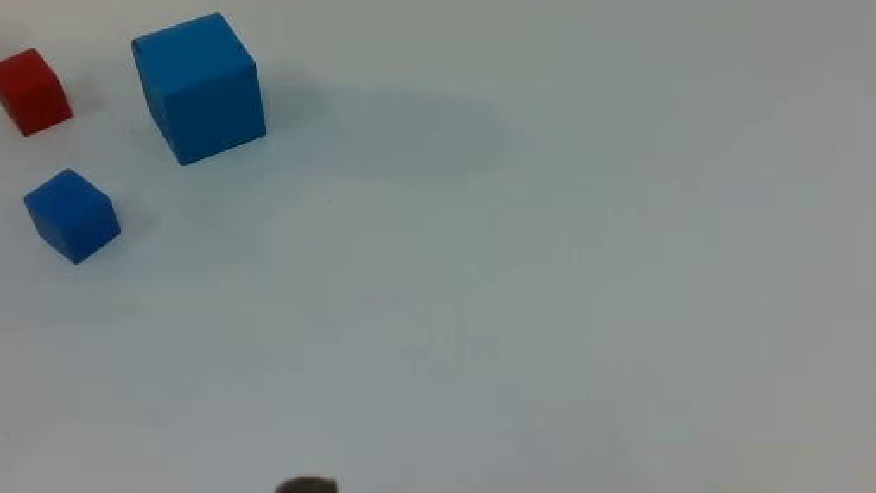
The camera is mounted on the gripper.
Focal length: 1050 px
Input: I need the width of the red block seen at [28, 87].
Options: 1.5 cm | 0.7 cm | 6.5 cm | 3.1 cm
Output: 3.1 cm
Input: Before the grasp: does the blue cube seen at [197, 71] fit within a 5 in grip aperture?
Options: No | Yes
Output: Yes
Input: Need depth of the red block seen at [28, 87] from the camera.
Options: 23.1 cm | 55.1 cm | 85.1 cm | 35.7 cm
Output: 55.1 cm
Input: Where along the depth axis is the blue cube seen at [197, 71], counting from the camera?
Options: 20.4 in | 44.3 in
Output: 20.4 in
